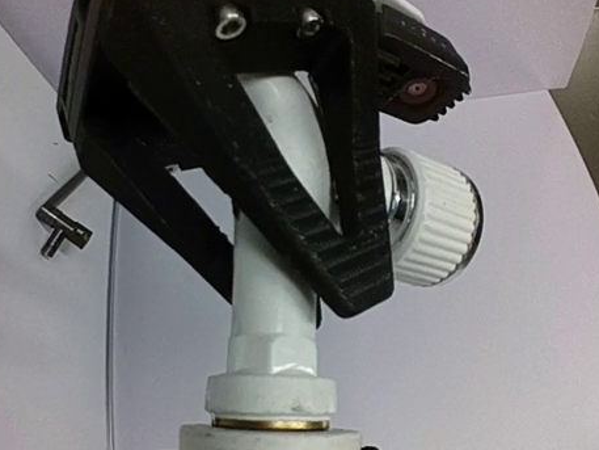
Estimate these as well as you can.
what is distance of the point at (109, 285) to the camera About 75.8 centimeters
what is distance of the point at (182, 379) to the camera About 69.0 centimeters
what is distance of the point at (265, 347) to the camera About 8.4 centimeters
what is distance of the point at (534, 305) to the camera About 66.6 centimeters
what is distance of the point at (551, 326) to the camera About 64.6 centimeters
